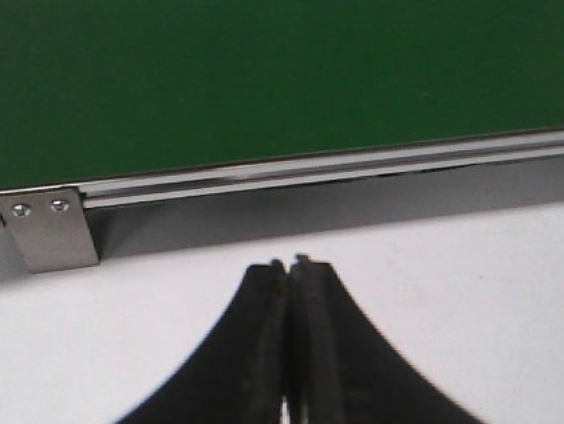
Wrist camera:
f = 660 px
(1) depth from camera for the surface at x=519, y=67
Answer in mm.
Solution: 344
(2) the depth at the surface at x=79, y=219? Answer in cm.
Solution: 30.4
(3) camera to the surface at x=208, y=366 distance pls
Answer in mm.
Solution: 83
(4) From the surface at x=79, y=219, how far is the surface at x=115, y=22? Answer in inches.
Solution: 4.3
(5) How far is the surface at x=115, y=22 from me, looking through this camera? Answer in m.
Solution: 0.341
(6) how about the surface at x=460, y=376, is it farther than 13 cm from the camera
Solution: yes
